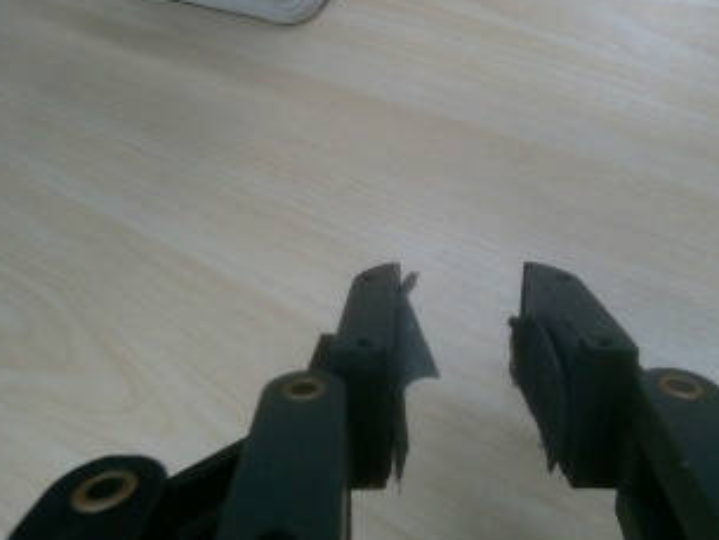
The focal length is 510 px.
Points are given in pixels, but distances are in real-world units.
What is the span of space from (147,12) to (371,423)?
0.235 m

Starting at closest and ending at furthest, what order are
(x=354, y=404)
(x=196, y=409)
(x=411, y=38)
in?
(x=354, y=404) < (x=196, y=409) < (x=411, y=38)

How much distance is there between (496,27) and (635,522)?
0.543 ft

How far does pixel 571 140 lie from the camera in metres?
0.151

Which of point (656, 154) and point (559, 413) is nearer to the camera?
point (559, 413)

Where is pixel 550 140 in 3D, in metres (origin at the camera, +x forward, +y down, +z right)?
(0.153, -0.040, 0.059)

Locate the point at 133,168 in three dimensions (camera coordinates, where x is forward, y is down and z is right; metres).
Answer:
(0.203, -0.038, -0.085)

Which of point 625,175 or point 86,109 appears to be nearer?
point 625,175

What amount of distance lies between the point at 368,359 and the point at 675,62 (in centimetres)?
14.6

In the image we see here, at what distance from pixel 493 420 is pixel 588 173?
77mm

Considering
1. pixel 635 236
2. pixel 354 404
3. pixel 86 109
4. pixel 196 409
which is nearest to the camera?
pixel 354 404

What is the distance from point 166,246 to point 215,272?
0.078 ft

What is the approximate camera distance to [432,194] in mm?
159

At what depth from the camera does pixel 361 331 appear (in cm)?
7.9

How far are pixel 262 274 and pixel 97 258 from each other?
6.6 cm

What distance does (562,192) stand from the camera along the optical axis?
0.146 meters

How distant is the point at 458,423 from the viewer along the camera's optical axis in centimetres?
13.0

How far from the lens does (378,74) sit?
7.27 inches

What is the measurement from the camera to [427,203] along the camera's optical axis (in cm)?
15.8

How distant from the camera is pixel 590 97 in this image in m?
0.155

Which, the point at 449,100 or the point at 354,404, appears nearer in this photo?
the point at 354,404

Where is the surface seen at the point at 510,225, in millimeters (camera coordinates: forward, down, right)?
(147, -13, 44)

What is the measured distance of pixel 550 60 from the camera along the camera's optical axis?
0.541ft
